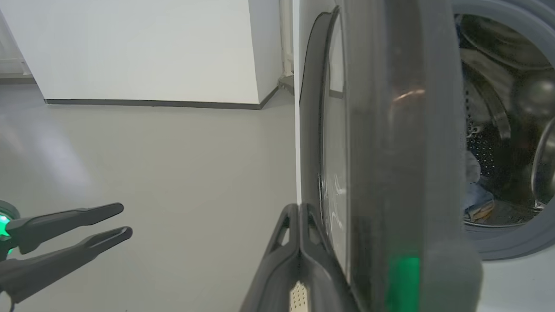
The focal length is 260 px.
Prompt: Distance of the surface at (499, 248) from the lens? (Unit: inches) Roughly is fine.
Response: Roughly 10 inches.

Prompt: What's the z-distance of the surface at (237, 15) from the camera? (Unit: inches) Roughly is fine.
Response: Roughly 57 inches.

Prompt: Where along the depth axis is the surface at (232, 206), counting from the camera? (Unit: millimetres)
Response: Roughly 873 millimetres.

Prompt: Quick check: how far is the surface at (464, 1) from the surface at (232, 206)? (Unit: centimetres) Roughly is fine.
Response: Roughly 79 centimetres.

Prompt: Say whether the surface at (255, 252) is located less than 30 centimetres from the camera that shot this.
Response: No.

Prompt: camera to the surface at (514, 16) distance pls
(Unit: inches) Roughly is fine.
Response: Roughly 8 inches.

